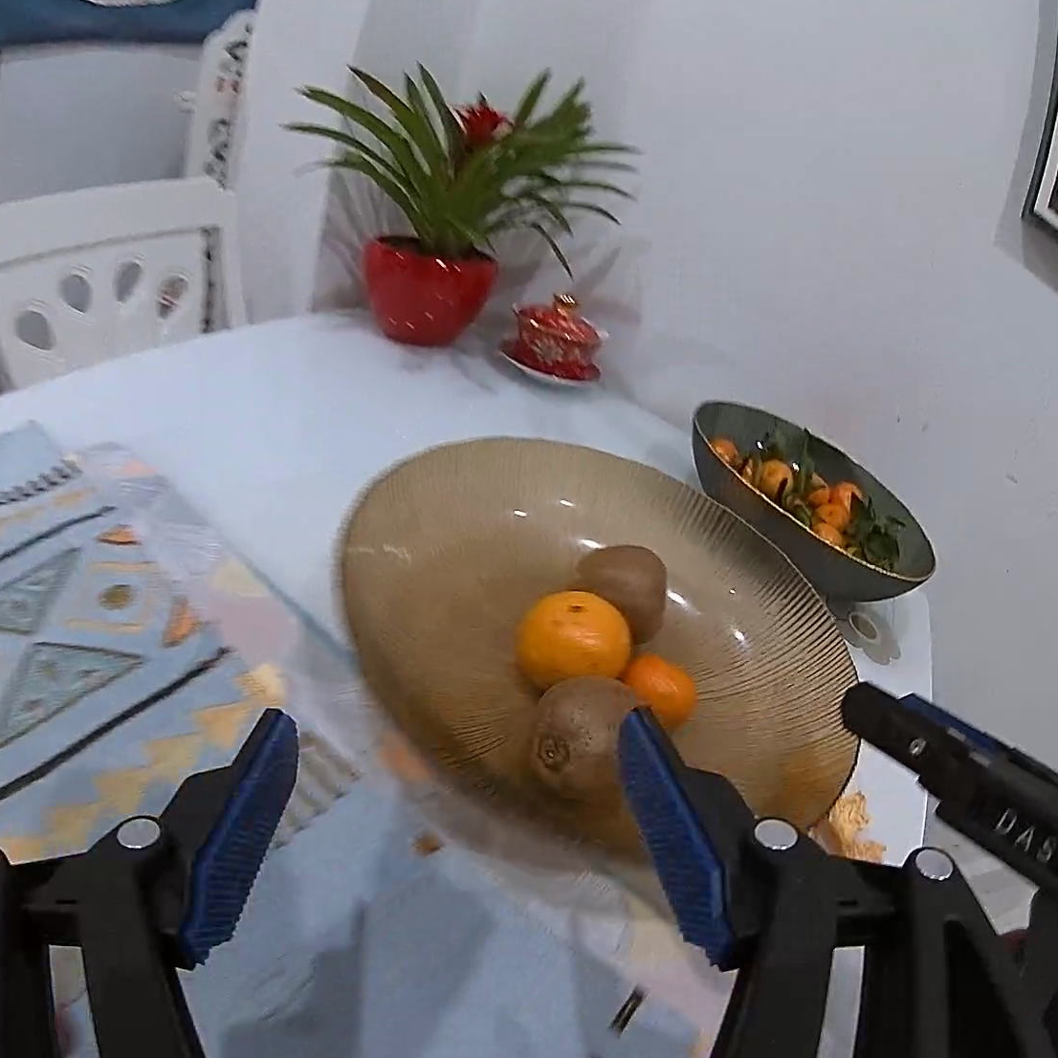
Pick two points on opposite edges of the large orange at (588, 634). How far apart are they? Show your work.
Actual span ~ 5.7 cm
Edges: (515, 646), (628, 628)
Apparent span = sqrt((628 - 515)**2 + (646 - 628)**2) = 114 px
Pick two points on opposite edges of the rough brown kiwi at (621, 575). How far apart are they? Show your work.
Actual span ~ 5.4 cm
Edges: (594, 550), (663, 616)
Apparent span = sqrt((663 - 594)**2 + (616 - 550)**2) = 95 px
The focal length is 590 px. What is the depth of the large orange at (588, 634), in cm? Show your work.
Depth = focal length * actual span / apparent span = 590 * 5.7 / 114 = 29.5 cm
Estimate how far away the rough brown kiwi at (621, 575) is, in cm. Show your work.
Depth = focal length * actual span / apparent span = 590 * 5.4 / 95 = 33.5 cm
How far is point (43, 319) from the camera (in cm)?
47.6
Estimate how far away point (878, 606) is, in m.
0.458
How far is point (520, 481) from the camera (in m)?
0.357
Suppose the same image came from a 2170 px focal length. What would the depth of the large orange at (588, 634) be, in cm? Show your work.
Depth = focal length * actual span / apparent span = 2170 * 5.7 / 114 = 108.5 cm
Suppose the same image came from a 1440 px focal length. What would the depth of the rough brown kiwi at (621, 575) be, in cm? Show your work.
Depth = focal length * actual span / apparent span = 1440 * 5.4 / 95 = 81.9 cm
